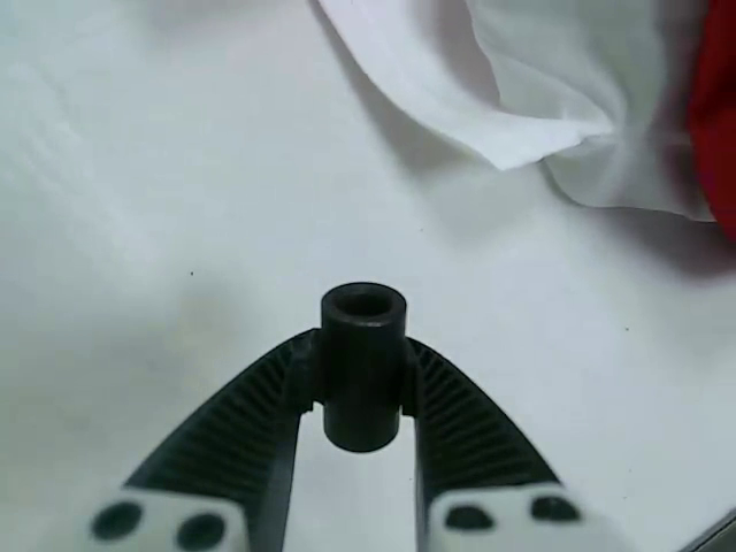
Question: Grasp planning: width of the upright black sleeve at column 362, row 346 in mm?
Answer: 22

Question: Along the viewing direction, how far away is the upright black sleeve at column 362, row 346 in mm?
Answer: 120

Question: Guess the length of the upright black sleeve at column 362, row 346. I need it in mm.
Answer: 44

